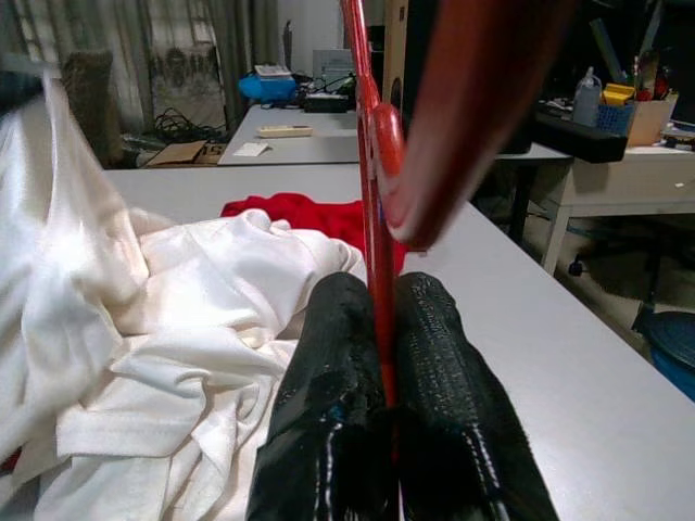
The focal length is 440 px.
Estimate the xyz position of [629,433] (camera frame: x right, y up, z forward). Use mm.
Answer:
(176, -111, 271)

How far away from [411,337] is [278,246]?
21.0cm

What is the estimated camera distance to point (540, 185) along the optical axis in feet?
3.309

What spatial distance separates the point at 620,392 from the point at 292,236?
25.1 centimetres

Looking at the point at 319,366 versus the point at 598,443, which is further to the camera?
the point at 598,443

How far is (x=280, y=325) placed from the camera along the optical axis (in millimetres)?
243

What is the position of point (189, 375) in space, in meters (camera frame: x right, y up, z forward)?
(-0.070, -0.055, 0.199)

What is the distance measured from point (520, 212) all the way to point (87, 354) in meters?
0.949

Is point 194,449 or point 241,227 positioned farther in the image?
point 241,227

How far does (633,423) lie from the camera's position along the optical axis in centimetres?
27.7

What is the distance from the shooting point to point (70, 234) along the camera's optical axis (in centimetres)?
20.2

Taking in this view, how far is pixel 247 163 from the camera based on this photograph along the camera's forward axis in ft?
2.816

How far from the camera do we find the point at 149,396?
0.195 metres

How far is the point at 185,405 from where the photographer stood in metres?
0.194

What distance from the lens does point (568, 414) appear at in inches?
11.12

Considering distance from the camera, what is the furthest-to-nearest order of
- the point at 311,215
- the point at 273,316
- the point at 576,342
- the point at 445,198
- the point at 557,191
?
the point at 557,191 > the point at 311,215 > the point at 576,342 > the point at 273,316 > the point at 445,198

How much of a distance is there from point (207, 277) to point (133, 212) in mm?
67

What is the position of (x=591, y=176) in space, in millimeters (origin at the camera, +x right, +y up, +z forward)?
(524, 165, 931)

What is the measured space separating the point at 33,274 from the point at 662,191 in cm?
113.3

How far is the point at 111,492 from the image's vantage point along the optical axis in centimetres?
17.6

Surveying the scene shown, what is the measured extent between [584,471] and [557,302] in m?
0.194

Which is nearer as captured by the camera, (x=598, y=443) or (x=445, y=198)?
(x=445, y=198)

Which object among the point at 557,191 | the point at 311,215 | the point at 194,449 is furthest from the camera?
the point at 557,191
